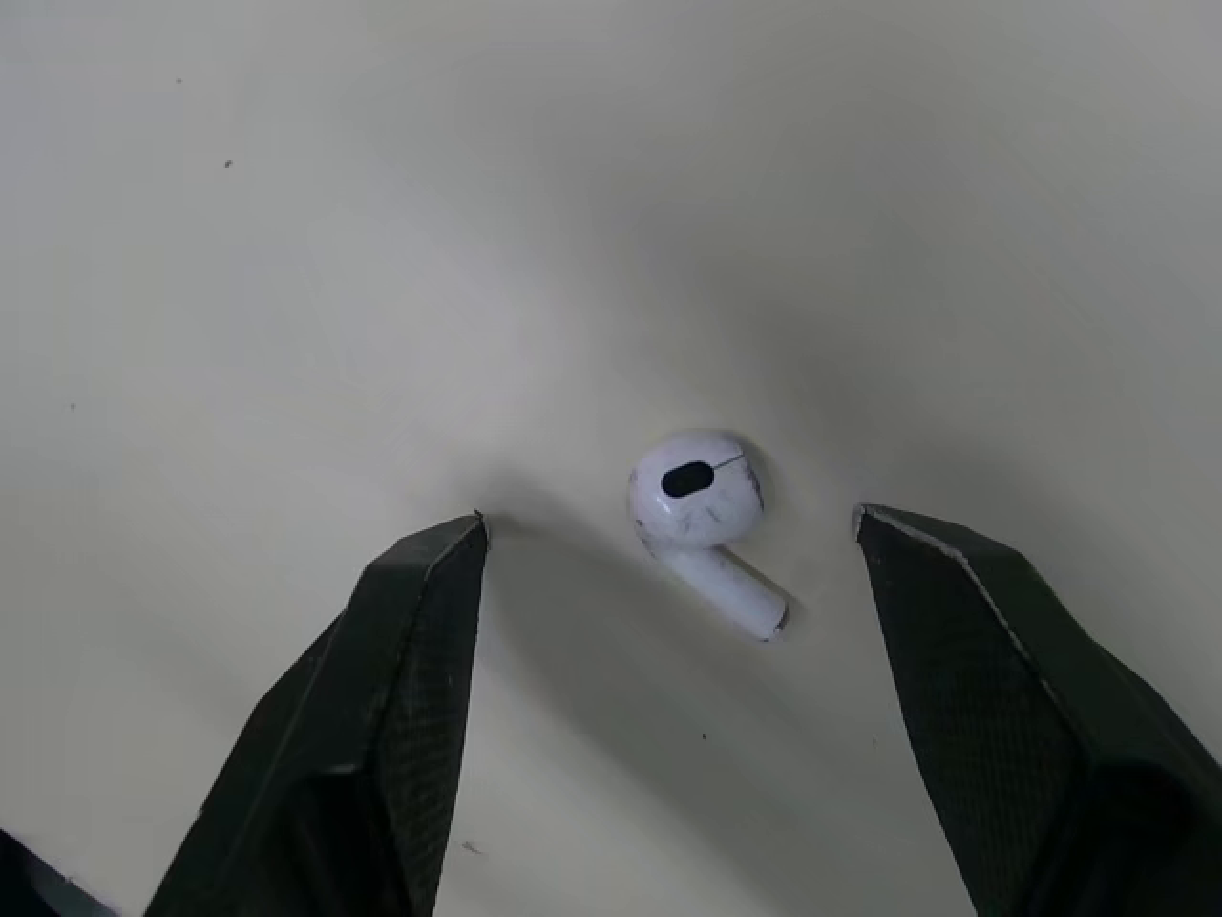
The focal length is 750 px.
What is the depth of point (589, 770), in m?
0.112
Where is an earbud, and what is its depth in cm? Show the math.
Location: (694, 491)
Edge pixels: (679, 433), (721, 610)
Size in the image = sqrt((721 - 679)**2 + (610 - 433)**2) = 182 px
Actual size ~ 2.5 cm
Distance from the camera = focal length * actual size / size in the image = 750 * 2.5 / 182 = 10.3 cm
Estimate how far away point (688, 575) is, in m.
0.103
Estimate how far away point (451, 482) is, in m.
0.105
